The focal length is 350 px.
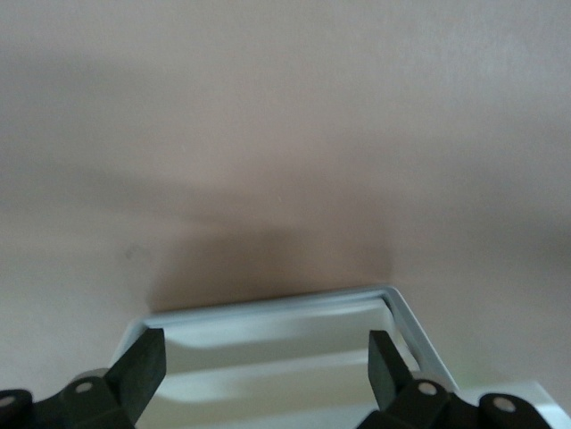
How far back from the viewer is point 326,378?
0.303 meters

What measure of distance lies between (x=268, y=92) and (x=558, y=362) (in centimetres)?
49.9

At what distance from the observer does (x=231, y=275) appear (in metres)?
0.362

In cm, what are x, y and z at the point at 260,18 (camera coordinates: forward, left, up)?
(26.3, 2.1, 15.3)

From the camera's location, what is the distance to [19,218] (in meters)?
0.320

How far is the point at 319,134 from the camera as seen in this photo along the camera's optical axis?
304mm

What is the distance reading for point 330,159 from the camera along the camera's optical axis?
1.030 feet

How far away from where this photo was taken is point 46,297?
1.180 ft

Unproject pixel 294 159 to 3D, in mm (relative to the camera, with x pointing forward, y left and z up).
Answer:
(312, -6, 53)

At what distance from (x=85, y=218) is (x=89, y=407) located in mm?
270

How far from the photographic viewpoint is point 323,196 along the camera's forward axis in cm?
32.9

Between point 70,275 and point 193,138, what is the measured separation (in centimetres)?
19.6

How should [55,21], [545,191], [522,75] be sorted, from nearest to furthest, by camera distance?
[55,21], [522,75], [545,191]

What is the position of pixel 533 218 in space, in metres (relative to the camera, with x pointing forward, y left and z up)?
(0.354, -0.253, 0.000)

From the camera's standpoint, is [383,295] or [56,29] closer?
[56,29]

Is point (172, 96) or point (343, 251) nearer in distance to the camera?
point (172, 96)

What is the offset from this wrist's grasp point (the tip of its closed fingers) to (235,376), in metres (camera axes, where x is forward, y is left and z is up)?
(0.133, 0.036, -0.074)

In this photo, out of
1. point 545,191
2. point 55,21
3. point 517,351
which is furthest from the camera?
point 517,351

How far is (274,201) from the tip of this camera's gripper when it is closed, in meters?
0.182

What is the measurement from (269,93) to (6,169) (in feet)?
0.786

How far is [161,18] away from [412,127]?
22.2 centimetres

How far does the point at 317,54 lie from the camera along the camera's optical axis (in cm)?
27.6

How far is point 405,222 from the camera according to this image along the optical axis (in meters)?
0.346

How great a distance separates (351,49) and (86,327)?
1.280ft

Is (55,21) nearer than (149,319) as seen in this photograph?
Yes

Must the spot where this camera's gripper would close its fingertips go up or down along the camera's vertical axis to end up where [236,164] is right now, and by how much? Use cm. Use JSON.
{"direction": "up", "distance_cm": 11.1}

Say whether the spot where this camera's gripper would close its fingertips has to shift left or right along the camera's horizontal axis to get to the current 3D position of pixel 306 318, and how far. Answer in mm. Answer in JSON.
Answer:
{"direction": "right", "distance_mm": 29}
